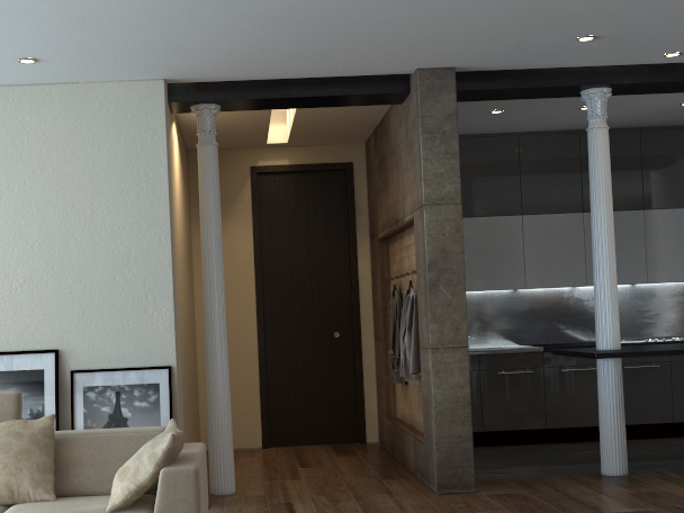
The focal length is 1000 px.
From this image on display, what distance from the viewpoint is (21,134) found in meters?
6.87

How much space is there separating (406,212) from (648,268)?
11.0ft

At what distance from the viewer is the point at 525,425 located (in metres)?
9.39

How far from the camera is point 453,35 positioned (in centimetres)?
638

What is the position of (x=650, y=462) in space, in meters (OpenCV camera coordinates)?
(2.45, 1.65, 8.10)

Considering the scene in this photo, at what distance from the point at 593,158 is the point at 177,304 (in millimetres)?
3305

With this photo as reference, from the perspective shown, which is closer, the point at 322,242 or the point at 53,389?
the point at 53,389

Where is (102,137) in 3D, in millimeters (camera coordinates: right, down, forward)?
(-1672, -831, 6921)

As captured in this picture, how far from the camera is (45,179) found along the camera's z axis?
6.86 meters

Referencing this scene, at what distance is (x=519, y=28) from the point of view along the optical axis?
633 cm

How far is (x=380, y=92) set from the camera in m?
7.43

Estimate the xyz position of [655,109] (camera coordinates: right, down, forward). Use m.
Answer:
(2.78, -1.30, 9.25)

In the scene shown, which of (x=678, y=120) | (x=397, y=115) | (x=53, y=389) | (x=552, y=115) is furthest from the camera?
(x=678, y=120)

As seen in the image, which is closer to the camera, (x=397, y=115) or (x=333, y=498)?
(x=333, y=498)

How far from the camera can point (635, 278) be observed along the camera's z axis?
10.0 m

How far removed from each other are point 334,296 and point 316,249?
1.66 ft

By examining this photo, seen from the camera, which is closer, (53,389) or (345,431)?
(53,389)

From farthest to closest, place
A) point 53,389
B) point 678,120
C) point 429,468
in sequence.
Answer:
point 678,120 > point 429,468 > point 53,389

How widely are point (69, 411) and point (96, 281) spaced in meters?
0.92

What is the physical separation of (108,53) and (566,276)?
17.7 ft

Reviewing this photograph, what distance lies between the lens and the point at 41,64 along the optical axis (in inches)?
252

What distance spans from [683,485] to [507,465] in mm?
1544

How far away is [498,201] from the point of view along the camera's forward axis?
993cm
